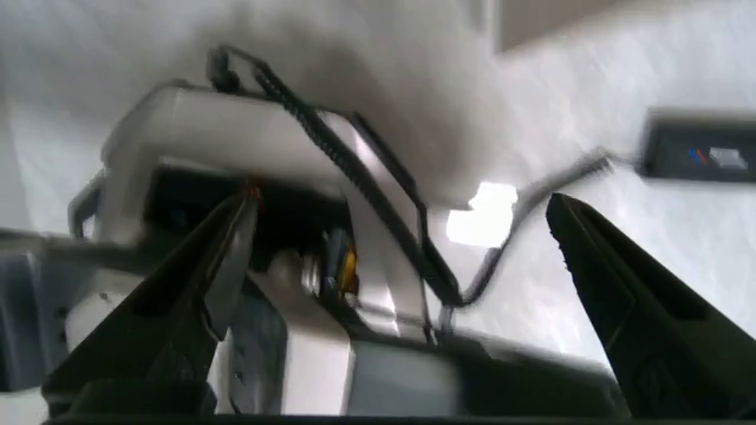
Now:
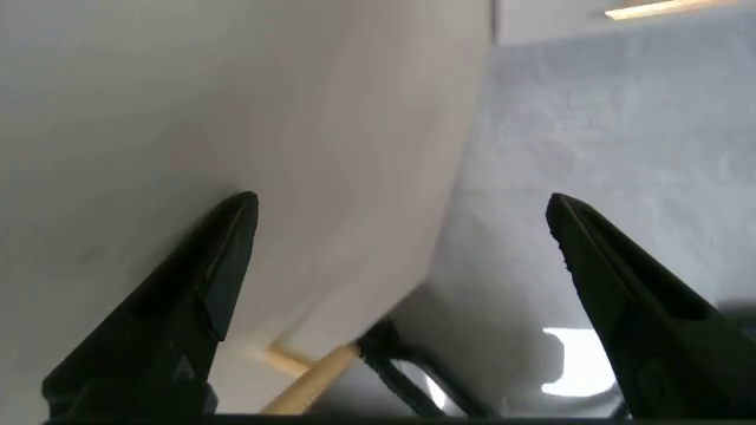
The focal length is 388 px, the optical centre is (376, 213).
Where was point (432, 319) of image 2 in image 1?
[358, 108]
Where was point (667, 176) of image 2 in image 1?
out of view
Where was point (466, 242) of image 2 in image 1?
[406, 21]
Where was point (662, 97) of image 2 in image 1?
out of view
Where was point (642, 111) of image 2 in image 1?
out of view
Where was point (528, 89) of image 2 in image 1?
out of view
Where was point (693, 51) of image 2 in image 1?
out of view
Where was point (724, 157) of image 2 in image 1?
out of view
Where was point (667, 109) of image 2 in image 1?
out of view
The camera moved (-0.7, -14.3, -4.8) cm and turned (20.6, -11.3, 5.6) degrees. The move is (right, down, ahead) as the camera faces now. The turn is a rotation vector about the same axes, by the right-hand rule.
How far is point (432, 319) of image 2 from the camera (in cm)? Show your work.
Match in image 1: (358, 108)
Lens distortion: small
Without the rotation = (358, 108) rotated by (-20.6, 11.3, -5.6) degrees = (432, 248)
Disparity in y = 248 - 319 = -71 px
Pixels from centre = 248 - 213 = 35 px
Depth = (focal length * move down - pixels from centre * move ahead) / disparity = (388 * (-14.3) - 35 * (-4.8)) / (-71) = (-5548.4 - (-168)) / (-71) = -5380.4 / (-71) = 75.8 cm
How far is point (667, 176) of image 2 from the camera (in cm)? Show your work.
Match in image 1: out of view, so can't triangulate
Estimated depth ≈ 66.3 cm
